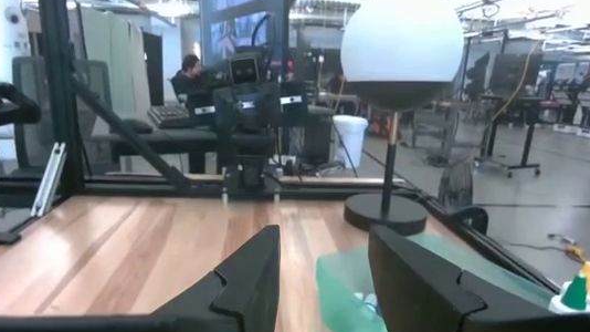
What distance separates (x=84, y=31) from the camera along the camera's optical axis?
130.66 inches

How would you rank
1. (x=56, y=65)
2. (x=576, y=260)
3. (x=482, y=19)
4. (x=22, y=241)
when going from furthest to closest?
(x=482, y=19) → (x=576, y=260) → (x=56, y=65) → (x=22, y=241)

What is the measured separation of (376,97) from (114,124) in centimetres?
50.6

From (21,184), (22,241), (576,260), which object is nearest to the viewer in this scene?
(22,241)

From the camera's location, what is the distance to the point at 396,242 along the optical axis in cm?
9.0

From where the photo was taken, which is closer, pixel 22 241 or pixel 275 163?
pixel 22 241

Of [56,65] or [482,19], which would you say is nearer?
[56,65]

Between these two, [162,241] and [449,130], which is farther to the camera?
[449,130]

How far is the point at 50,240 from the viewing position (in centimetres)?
52.7

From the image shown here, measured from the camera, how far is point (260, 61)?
591 mm

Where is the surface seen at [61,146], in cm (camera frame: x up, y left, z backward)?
(3.7, 45.1, -68.4)

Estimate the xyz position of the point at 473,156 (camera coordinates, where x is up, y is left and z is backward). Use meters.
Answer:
(0.119, -2.319, -4.685)

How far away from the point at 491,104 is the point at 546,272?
9.837 ft

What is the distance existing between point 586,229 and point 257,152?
3.30 m

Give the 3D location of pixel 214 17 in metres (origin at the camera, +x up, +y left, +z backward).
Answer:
(0.501, 0.271, -1.221)

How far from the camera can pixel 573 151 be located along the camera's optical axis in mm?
4724

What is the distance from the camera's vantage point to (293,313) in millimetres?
398

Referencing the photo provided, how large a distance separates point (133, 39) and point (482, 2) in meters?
4.14

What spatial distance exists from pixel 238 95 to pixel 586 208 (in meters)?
4.05

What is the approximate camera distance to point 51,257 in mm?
481

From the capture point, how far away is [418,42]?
1.777 feet

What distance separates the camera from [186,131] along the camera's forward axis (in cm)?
113.1

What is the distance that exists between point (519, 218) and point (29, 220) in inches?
136.30
